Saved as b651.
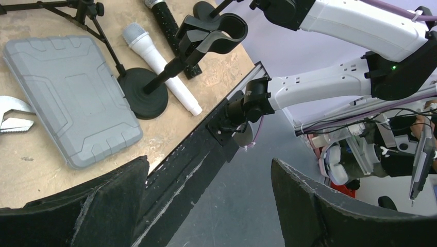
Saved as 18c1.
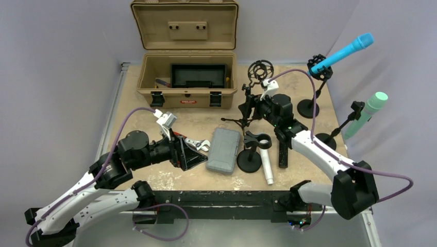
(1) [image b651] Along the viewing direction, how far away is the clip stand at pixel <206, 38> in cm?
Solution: 27.6
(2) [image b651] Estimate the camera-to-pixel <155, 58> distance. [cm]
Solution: 45.9
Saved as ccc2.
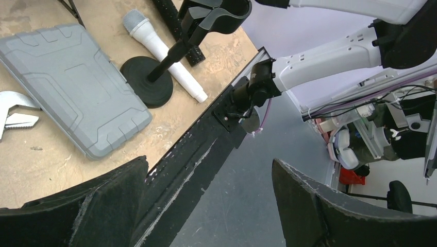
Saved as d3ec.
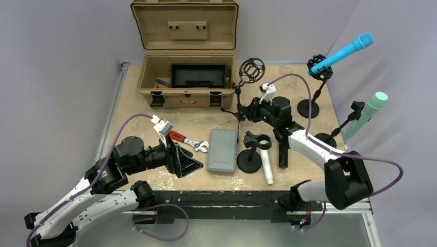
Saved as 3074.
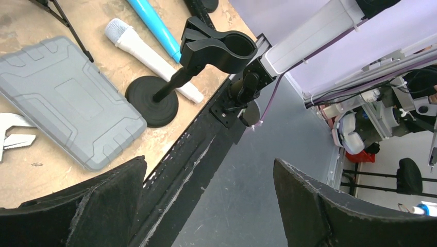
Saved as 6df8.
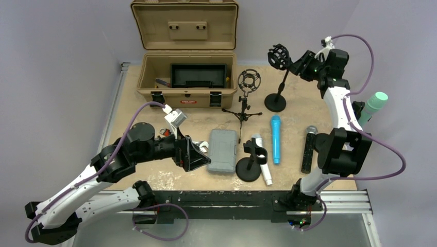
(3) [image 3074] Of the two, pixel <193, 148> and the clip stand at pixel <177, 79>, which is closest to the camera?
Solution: clip stand at pixel <177, 79>
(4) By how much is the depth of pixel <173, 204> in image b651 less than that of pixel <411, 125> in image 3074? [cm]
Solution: 77.6
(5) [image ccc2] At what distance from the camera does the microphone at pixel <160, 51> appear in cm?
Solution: 45.8
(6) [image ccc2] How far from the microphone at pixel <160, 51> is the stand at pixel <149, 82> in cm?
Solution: 7.5
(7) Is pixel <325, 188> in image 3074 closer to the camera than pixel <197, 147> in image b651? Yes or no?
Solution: yes
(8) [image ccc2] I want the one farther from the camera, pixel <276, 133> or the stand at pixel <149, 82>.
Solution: pixel <276, 133>
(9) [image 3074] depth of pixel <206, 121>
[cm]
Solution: 52.5
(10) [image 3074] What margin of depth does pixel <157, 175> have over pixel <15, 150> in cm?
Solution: 11.4
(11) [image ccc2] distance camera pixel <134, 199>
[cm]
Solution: 12.2
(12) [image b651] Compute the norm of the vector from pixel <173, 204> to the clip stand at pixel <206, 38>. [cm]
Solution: 31.1
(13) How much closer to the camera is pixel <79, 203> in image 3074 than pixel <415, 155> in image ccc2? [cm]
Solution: 113.7
